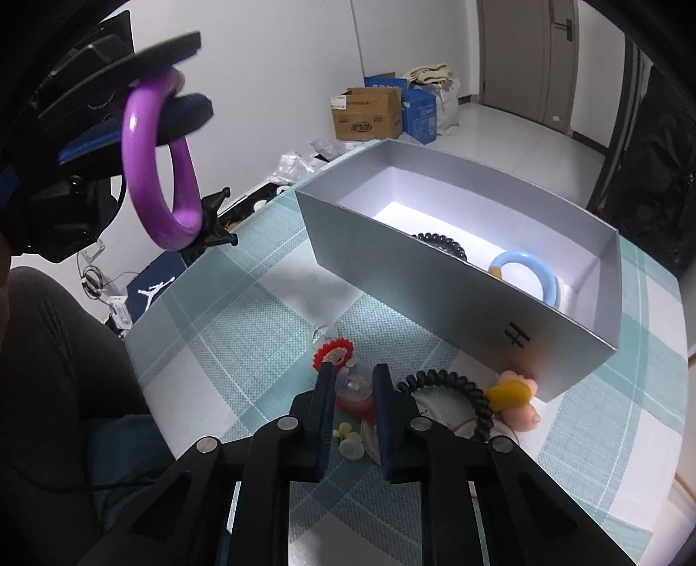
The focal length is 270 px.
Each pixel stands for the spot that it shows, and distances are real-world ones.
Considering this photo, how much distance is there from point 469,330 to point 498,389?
0.108 ft

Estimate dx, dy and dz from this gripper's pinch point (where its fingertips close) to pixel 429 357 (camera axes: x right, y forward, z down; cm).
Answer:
(4.0, 1.3, -0.6)

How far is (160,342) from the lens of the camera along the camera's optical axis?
0.17m

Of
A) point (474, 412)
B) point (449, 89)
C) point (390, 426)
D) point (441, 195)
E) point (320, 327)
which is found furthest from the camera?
point (449, 89)

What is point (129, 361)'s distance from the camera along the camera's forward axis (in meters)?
0.16

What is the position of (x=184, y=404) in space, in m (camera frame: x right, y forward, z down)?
(-0.111, 0.138, 0.066)

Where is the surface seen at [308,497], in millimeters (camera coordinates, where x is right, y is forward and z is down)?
(-23, 104, 95)

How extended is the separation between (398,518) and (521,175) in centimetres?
136.2

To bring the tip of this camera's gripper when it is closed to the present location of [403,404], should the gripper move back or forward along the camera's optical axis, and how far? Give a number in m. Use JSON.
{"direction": "back", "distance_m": 0.040}

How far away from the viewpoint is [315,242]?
176mm

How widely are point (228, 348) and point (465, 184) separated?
0.651ft

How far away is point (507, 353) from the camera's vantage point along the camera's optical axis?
0.372 ft

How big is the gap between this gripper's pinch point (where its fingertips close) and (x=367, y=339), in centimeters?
2.9

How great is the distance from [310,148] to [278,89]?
0.33m

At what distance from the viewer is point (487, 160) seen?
1.07 meters

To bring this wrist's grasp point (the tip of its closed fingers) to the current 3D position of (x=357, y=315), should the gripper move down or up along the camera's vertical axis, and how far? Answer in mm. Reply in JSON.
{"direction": "up", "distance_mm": 28}

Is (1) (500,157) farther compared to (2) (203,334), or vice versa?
(1) (500,157)

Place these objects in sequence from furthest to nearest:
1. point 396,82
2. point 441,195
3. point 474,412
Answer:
point 396,82, point 441,195, point 474,412

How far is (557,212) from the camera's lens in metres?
0.13

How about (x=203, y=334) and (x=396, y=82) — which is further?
(x=396, y=82)

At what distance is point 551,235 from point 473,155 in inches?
50.01

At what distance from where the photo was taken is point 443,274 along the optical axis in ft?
0.36

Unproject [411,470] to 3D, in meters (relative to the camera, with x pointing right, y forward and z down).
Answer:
(0.016, 0.063, 0.047)

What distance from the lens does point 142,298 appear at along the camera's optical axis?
65.4cm

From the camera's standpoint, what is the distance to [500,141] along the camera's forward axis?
120.7cm

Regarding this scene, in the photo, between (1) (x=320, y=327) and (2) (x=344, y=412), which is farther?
(1) (x=320, y=327)

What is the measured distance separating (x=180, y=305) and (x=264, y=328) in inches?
3.55
